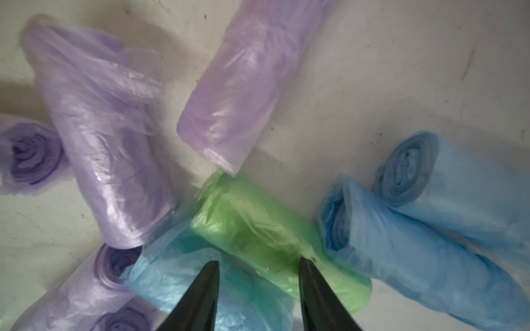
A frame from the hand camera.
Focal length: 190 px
How far forward must the end effector still travel before its fingertips draw even with the rolls @ x=249, y=229?
About 0.9cm
In the wrist view, how should the gripper be shifted to sit in line with the rolls @ x=249, y=229?
0.5cm to the left, then 1.8cm up
